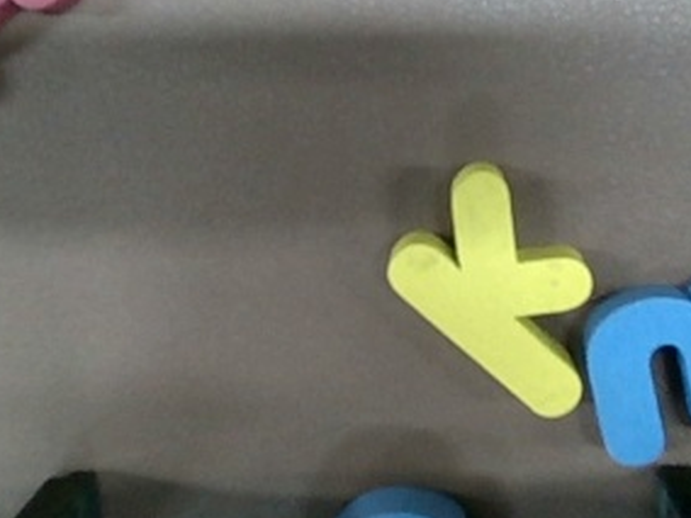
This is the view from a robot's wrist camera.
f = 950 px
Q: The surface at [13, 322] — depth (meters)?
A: About 0.147 m
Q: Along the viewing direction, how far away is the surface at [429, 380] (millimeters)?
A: About 142 mm
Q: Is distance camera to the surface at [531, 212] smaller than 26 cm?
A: Yes
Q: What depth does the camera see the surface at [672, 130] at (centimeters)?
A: About 12.9 cm
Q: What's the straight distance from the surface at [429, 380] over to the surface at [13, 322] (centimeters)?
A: About 6.3 cm
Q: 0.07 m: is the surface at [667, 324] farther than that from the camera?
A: Yes
